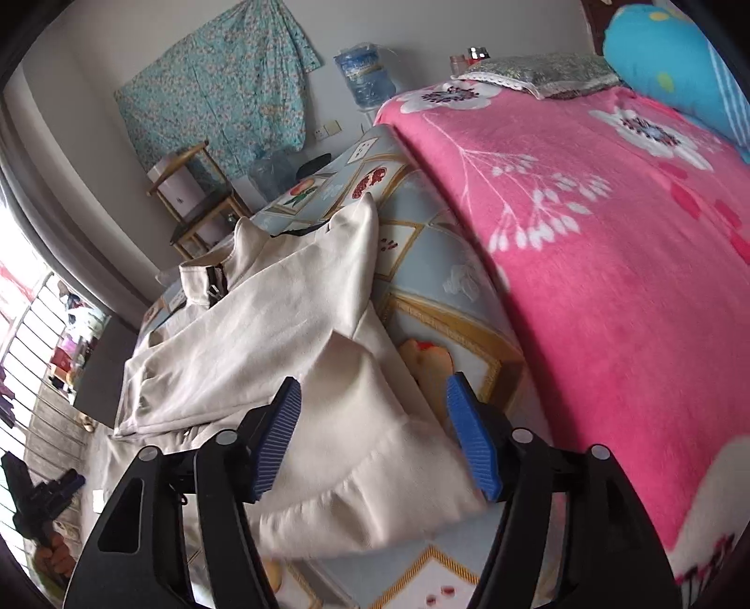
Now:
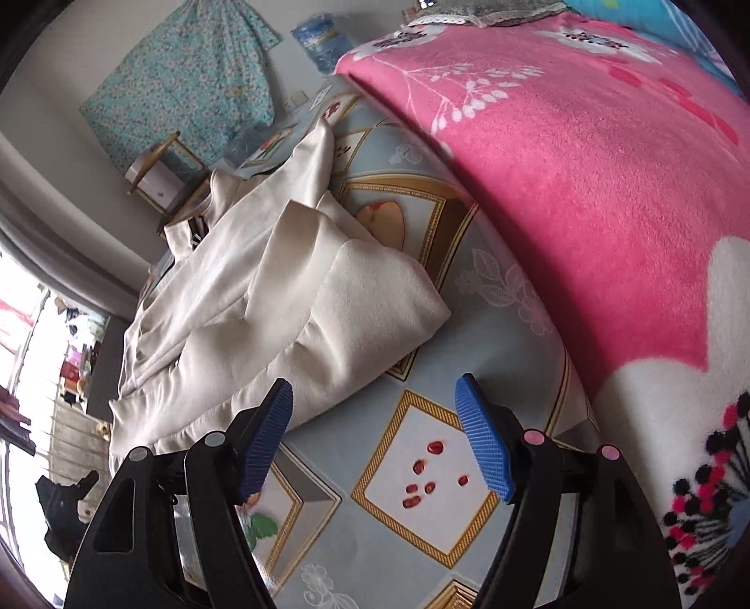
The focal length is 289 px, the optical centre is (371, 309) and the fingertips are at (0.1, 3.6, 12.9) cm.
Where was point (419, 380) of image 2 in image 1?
[443, 539]
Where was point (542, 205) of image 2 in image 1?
[590, 389]
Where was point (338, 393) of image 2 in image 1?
[374, 551]
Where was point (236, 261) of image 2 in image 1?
[261, 355]
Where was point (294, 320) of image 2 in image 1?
[333, 469]
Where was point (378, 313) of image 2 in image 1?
[425, 507]
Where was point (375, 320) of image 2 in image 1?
[421, 512]
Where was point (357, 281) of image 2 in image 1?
[409, 475]
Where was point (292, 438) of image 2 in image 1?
[319, 558]
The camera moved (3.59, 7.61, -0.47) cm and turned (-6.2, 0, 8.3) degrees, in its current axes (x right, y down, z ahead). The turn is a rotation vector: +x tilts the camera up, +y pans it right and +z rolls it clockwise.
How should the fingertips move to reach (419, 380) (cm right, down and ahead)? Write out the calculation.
In image 1: (443, 539)
Lens distortion: too large to triangulate
Depth by eye ≈ 13.8 cm
Right of the camera ≈ 2.4 cm
Down from the camera ≈ 3.5 cm
Offset = (right, down, depth) − fingertips = (2.4, 3.5, 13.8) − (0.1, 3.6, 12.9) = (2.3, -0.1, 0.9) cm
Would closing now pinch that exact spot? maybe
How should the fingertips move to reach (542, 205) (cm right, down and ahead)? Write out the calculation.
In image 1: (590, 389)
Lens distortion: too large to triangulate
Depth by eye ≈ 14.2 cm
Right of the camera ≈ 10.2 cm
Down from the camera ≈ -6.2 cm
Offset = (right, down, depth) − fingertips = (10.2, -6.2, 14.2) − (0.1, 3.6, 12.9) = (10.1, -9.8, 1.3) cm
Would closing now pinch that exact spot? no
